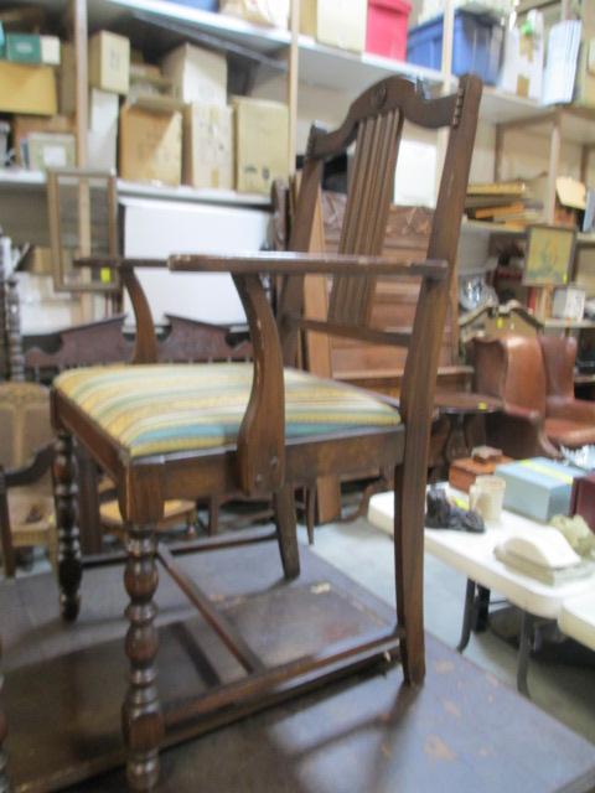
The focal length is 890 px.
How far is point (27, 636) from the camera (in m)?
1.532
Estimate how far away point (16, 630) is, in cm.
155.5
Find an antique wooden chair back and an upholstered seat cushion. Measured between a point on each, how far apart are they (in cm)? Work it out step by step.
Antique wooden chair back: pixel (373, 219), depth ≈ 149.8 cm
Upholstered seat cushion: pixel (208, 405), depth ≈ 127.0 cm
Offset in the image plane ≈ 40.3 cm
Depth offset = 149.8 - 127.0 = 22.8 cm
Total distance = √(offset in the image plane² + depth offset²) = √(40.3² + 22.8²) = 46.3 cm
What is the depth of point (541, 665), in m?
1.925
